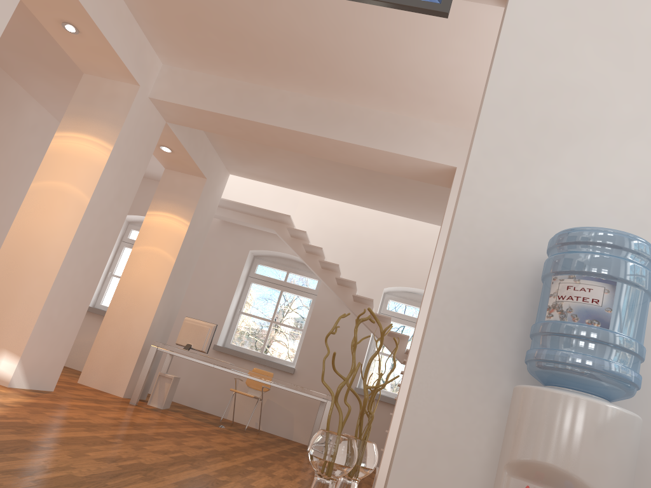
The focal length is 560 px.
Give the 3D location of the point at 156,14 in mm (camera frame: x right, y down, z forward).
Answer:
(-1503, -2033, 5002)

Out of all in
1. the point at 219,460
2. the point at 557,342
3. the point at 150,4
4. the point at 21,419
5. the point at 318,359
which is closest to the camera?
the point at 557,342

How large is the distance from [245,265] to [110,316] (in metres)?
2.62

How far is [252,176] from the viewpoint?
8208 mm

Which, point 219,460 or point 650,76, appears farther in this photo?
point 219,460

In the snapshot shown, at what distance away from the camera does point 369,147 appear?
532 cm

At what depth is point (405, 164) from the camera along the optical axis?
543 centimetres

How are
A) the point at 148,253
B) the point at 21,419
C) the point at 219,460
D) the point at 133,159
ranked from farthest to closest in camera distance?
the point at 148,253
the point at 133,159
the point at 219,460
the point at 21,419

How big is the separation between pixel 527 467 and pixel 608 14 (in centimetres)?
215

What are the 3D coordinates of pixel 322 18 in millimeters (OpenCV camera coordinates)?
(-27, -1753, 4373)

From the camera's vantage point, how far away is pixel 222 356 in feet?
29.0

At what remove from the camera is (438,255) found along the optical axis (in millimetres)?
4939

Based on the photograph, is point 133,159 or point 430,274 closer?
point 430,274

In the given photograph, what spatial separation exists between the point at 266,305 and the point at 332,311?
263 centimetres

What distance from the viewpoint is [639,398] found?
85.9 inches

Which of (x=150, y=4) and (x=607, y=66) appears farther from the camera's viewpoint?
(x=150, y=4)

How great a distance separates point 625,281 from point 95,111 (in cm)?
505

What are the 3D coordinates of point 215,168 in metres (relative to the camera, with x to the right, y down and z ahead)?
(-1.53, -1.05, 7.82)

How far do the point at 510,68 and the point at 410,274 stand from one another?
6.43 meters

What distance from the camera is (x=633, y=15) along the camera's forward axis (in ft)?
8.82

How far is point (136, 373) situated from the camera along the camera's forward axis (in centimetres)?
705

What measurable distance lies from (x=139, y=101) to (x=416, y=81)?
2.73 meters

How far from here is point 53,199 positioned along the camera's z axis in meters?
5.24
